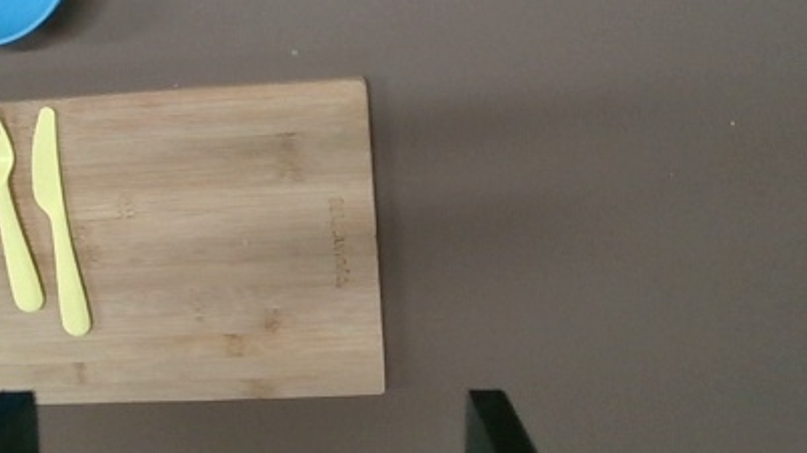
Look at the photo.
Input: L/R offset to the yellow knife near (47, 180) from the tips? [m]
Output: Left 0.176 m
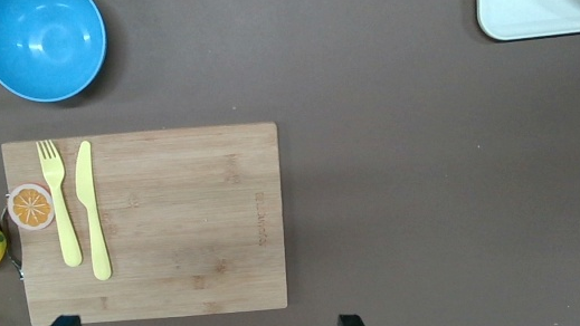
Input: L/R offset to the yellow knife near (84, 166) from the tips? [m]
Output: Left 0.175 m
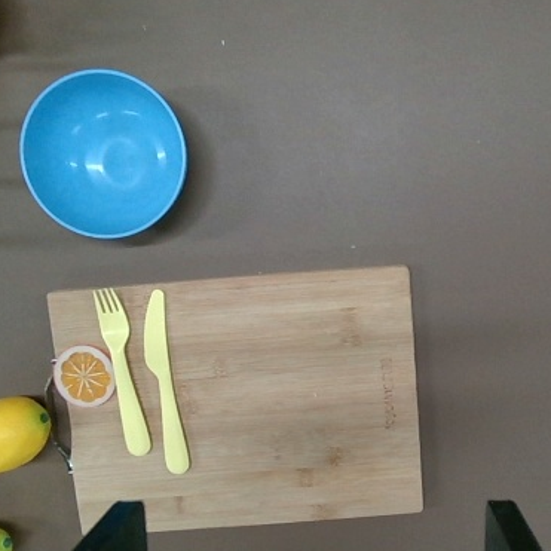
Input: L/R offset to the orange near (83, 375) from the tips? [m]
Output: Left 0.238 m
